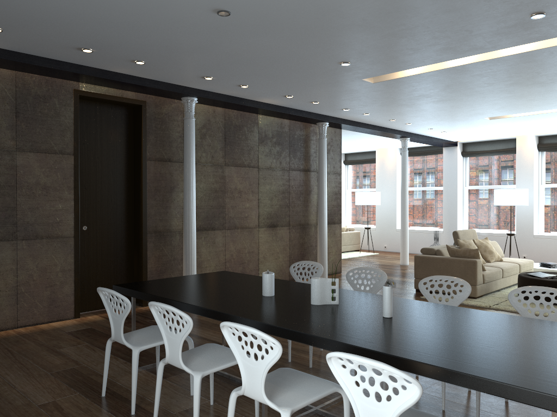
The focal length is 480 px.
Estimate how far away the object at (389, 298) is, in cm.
293.6
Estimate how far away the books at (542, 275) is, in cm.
694.8
